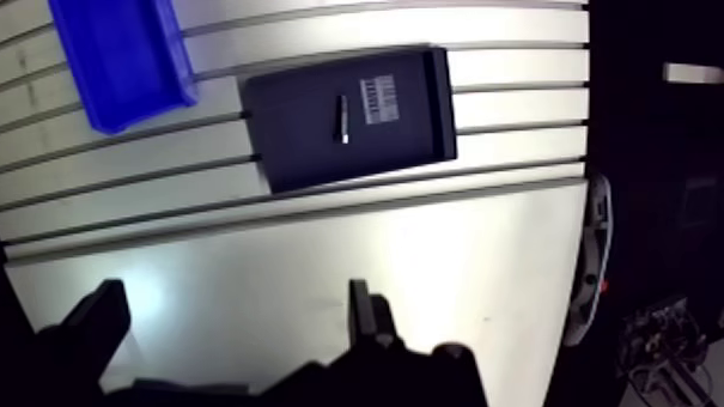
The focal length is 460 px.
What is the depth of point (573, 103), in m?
0.492
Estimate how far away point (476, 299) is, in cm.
59.8
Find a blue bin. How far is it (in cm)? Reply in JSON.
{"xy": [119, 34], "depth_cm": 42.4}
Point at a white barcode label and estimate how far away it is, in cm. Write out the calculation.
Pixel: (378, 92)
Opposite edges: (362, 102), (397, 97)
Apparent size = sqrt((397 - 362)^2 + (102 - 97)^2) = 35 px
True size ≈ 3.8 cm
Depth = focal length * true size / apparent size = 460 * 3.8 / 35 = 49.9 cm
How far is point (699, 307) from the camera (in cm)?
198.3
